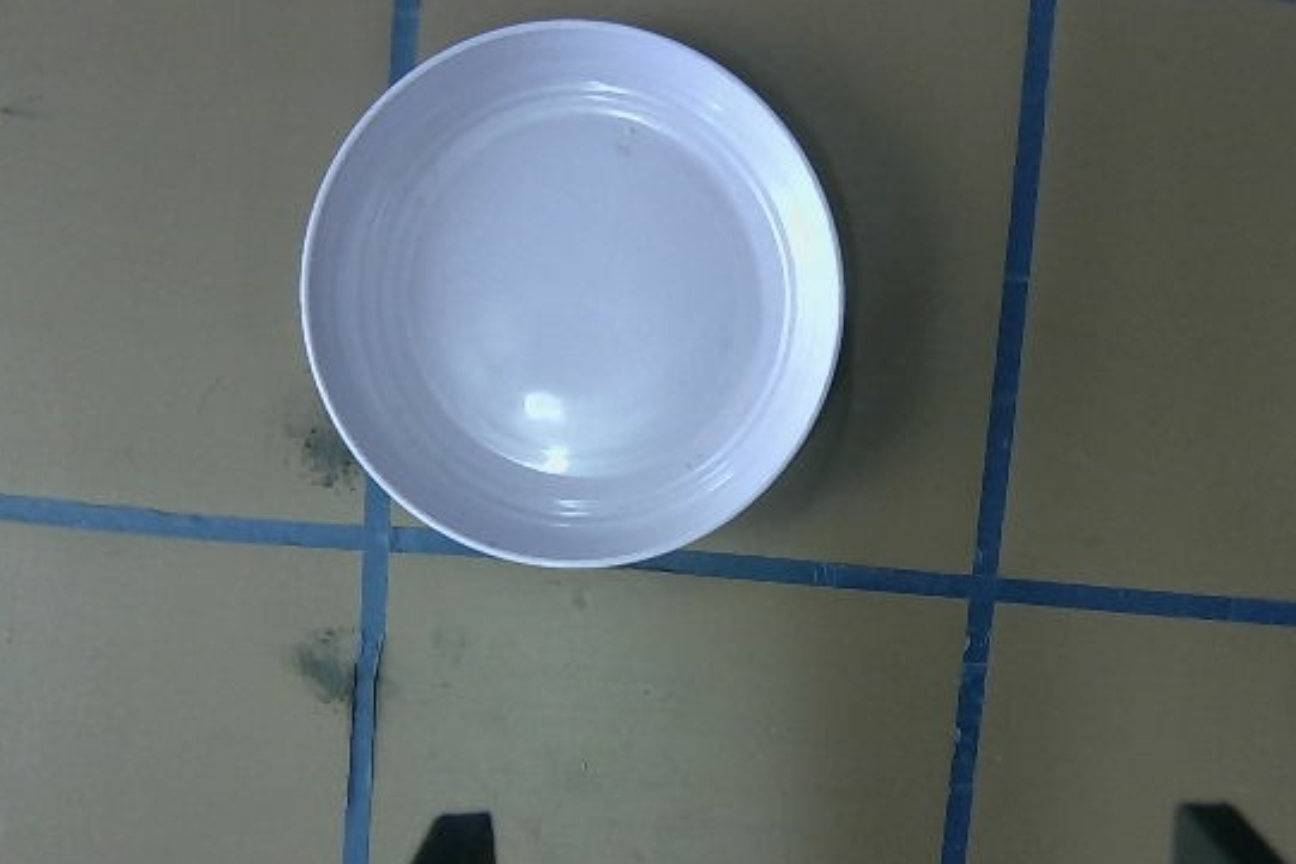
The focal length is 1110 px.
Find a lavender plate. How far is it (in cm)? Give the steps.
Location: (576, 290)
Endpoints: (572, 20), (572, 568)
Span in pixels = 568 − 20 = 548 px
True span ≈ 20.0 cm
Depth = focal length × true span / span in pixels = 1110 × 20.0 / 548 = 40.5 cm
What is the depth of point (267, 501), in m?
0.44
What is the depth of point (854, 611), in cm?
43.8
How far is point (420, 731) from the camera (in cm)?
44.4
